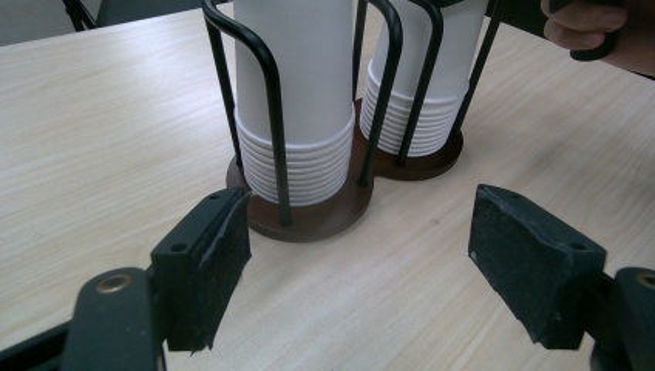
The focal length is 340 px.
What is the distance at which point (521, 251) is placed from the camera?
0.078 metres

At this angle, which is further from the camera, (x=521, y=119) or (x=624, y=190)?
(x=521, y=119)

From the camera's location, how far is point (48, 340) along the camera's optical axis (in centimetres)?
5.7

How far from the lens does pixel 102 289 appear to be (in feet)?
0.203

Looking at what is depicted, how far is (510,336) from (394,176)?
12.8 cm

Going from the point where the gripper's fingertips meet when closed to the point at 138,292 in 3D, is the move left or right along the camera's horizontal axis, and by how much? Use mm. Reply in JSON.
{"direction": "left", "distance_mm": 44}

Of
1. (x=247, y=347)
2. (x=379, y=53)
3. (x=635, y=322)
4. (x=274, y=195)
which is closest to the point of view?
(x=635, y=322)

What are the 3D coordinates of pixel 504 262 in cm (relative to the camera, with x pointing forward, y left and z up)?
(8.5, -4.5, -1.9)

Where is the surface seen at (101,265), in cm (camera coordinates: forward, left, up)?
(20.1, 13.7, -4.8)

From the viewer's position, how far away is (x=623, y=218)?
0.251 meters

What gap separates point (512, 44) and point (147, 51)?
46.4 centimetres

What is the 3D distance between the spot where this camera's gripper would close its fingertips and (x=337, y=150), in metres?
0.096

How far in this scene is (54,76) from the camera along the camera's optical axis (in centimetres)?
33.3

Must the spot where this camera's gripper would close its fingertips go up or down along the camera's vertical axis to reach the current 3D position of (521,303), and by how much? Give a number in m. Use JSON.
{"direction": "down", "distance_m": 0.020}

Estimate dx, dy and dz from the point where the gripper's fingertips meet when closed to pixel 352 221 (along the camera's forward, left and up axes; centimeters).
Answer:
(11.4, -0.7, -1.7)

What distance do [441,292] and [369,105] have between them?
0.471 ft

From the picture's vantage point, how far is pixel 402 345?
18.1 centimetres

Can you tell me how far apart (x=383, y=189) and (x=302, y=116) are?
105mm

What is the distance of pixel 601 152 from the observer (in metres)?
0.304

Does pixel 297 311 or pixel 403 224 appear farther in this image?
pixel 403 224

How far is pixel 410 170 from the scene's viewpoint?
257 millimetres

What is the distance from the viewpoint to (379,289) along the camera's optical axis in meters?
0.202

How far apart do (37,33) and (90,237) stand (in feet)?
4.645

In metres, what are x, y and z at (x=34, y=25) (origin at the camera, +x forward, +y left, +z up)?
(1.158, 1.018, 0.557)

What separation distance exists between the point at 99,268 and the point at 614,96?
51.2cm

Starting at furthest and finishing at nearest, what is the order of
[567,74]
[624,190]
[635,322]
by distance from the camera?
[567,74] > [624,190] > [635,322]

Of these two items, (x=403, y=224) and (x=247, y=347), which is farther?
(x=403, y=224)
